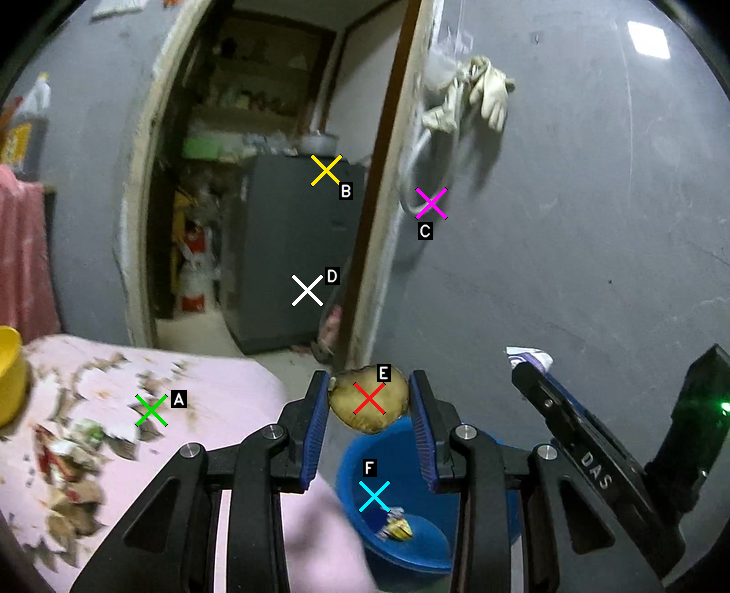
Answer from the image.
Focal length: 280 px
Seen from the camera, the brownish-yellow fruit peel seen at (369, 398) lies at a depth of 107 millimetres.
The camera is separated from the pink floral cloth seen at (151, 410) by 186 millimetres.
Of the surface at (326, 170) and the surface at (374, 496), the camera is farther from the surface at (326, 170).
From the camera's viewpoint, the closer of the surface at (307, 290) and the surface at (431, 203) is the surface at (431, 203).
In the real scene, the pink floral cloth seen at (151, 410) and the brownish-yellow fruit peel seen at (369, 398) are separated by 220 millimetres, point to point.
